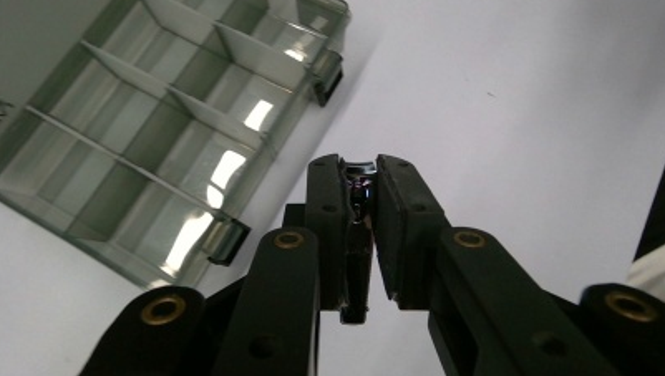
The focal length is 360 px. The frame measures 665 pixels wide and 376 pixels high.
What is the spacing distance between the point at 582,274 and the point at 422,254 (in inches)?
7.71

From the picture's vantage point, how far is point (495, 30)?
25.8cm

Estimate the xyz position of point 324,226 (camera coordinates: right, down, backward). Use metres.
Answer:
(-0.002, 0.009, -0.082)

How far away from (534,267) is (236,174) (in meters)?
0.195

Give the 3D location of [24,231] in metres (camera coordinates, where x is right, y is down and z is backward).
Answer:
(-0.193, 0.027, -0.224)

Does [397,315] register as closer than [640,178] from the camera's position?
Yes

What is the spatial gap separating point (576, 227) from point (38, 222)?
1.003ft

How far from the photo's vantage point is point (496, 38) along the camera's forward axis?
0.257m

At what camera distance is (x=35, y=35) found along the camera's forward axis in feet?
0.810

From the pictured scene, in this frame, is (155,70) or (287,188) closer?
(287,188)

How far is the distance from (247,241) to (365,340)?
0.092 m

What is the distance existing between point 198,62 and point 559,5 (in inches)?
10.25

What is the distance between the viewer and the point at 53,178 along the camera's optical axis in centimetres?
23.0

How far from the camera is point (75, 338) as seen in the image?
0.208m

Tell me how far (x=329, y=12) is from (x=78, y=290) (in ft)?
0.750

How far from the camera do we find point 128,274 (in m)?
0.180

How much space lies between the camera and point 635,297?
0.196ft

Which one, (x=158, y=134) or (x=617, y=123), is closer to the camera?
(x=158, y=134)

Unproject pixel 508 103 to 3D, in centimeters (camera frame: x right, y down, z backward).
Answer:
(12.0, -5.8, -24.5)

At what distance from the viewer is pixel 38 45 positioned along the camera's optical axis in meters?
0.244

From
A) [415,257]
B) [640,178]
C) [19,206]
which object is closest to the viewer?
[415,257]

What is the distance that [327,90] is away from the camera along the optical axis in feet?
0.732

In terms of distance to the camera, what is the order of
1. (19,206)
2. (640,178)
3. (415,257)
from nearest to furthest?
(415,257) < (19,206) < (640,178)
